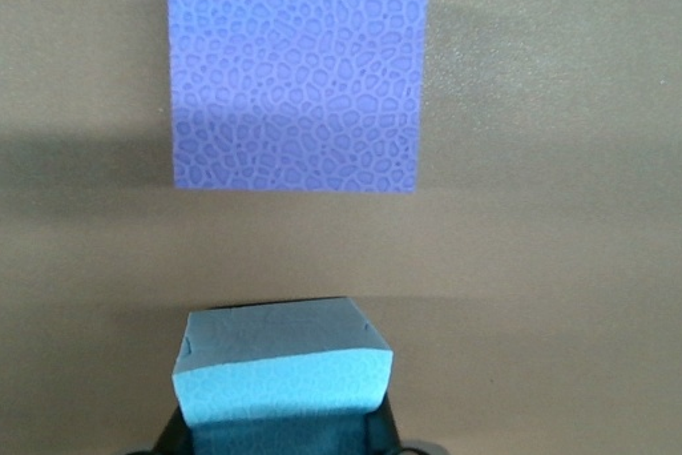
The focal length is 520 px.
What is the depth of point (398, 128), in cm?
11.6
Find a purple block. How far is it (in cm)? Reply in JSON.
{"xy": [298, 21], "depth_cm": 10.9}
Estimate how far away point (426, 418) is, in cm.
20.0
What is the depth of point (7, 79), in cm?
16.0
